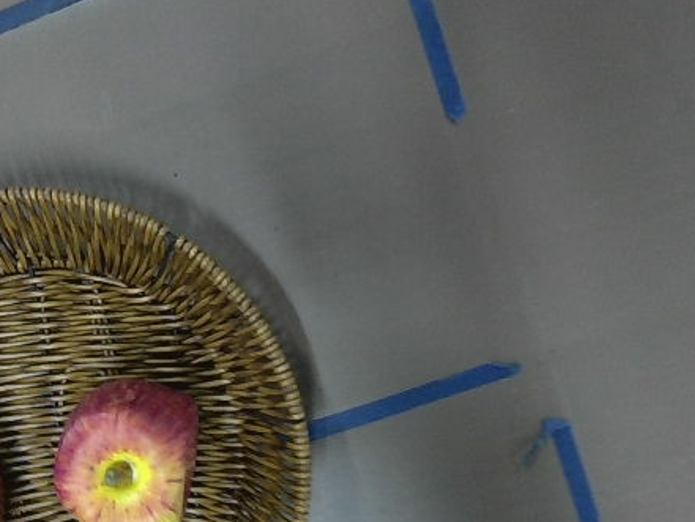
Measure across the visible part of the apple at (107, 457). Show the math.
Actual span ≈ 5.6 cm
Edges: (60, 446), (189, 478)
Span in pixels = √((189 - 60)² + (478 - 446)²) = 133 px
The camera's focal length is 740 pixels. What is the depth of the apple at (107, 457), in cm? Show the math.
Distance = focal length · actual span / span in pixels = 740 · 5.6 / 133 = 31.2 cm
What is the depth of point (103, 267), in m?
0.359
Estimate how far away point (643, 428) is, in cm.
36.1
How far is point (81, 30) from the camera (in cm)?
34.7
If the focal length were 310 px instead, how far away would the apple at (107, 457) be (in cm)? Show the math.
Distance = focal length · actual span / span in pixels = 310 · 5.6 / 133 = 13.1 cm
